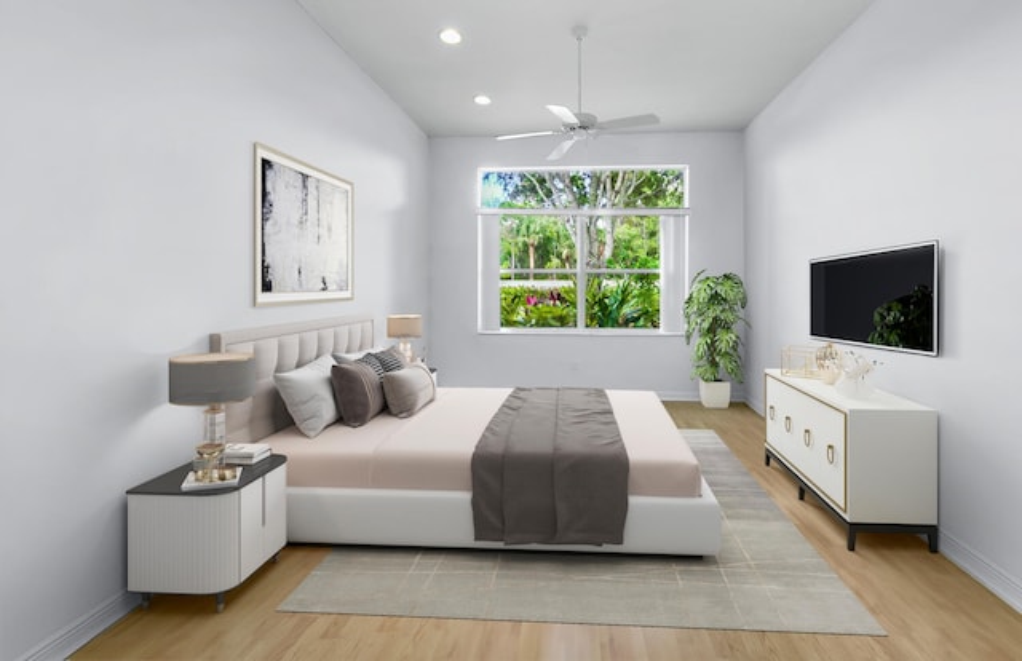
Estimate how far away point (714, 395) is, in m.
6.328
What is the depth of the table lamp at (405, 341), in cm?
501.6
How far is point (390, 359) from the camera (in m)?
4.070
